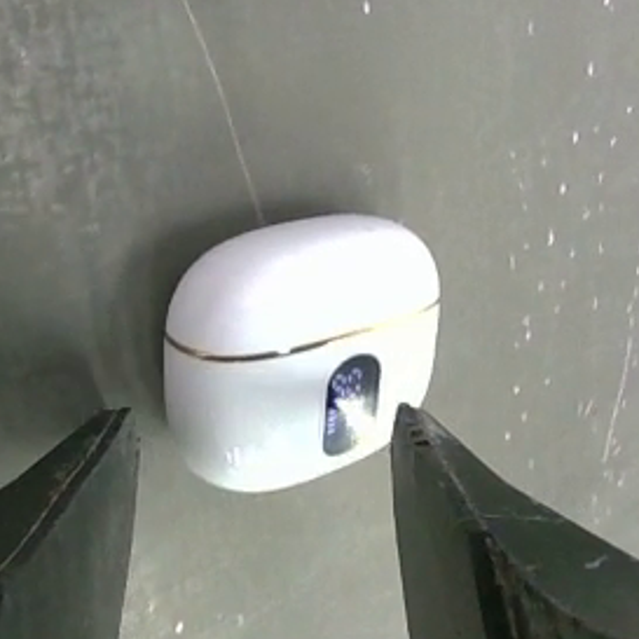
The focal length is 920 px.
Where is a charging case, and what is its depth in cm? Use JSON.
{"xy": [303, 349], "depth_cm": 14.3}
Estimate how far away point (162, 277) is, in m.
0.15
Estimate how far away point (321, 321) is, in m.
0.14
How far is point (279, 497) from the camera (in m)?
0.18
